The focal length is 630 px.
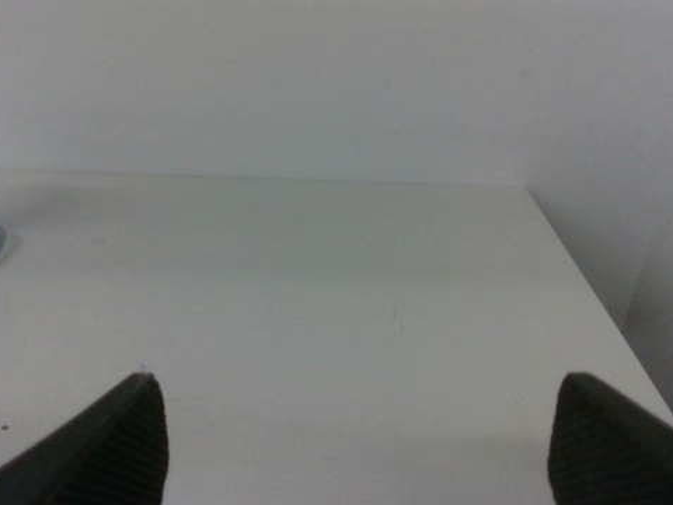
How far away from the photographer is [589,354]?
1.357 feet

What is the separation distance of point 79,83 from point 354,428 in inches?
16.94

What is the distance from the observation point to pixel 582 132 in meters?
0.630

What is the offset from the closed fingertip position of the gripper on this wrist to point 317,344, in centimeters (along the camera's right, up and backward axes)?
(-1.6, -2.6, -28.8)

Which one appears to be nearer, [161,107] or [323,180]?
[161,107]

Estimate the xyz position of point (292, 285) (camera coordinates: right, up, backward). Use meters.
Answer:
(-0.033, -0.024, -0.467)

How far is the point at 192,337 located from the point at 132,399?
31.0 cm

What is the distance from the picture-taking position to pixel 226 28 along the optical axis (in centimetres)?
56.8

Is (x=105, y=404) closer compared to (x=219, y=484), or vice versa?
(x=105, y=404)

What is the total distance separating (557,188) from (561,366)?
30.6 cm

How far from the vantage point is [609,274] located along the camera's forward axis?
0.716 meters

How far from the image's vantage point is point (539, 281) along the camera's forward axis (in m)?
0.494

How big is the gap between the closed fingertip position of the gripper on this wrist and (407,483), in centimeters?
21.2

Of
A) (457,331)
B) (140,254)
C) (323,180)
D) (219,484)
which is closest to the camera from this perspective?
(219,484)

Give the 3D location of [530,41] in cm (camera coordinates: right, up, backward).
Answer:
(17.6, 19.1, -58.4)

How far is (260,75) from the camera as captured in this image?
1.937 ft

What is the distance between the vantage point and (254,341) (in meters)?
0.406

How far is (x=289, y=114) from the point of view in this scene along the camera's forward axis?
2.004ft

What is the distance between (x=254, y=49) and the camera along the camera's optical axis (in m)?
0.579

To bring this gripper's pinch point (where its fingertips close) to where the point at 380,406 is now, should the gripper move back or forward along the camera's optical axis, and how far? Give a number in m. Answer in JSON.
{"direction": "forward", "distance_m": 0.240}

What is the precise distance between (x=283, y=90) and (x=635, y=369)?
0.381 metres

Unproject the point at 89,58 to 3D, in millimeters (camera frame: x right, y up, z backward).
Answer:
(-226, 177, -576)

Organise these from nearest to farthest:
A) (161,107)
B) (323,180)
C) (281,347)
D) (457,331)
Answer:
(281,347), (457,331), (161,107), (323,180)

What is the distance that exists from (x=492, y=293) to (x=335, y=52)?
0.875ft

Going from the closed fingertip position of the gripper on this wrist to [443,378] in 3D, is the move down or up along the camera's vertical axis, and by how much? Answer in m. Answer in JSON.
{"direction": "down", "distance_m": 0.043}

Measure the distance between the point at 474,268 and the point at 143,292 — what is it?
0.255m

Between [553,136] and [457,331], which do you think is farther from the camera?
[553,136]
